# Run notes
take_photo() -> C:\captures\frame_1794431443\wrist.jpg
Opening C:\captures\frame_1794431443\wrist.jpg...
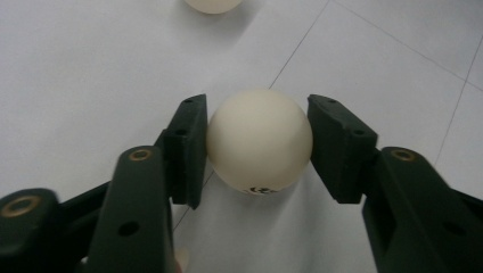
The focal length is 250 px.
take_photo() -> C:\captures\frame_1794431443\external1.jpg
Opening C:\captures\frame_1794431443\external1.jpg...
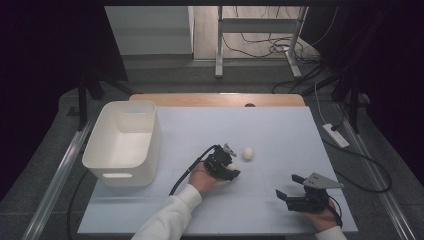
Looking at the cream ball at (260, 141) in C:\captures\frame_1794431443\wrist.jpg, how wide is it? 3.9 cm
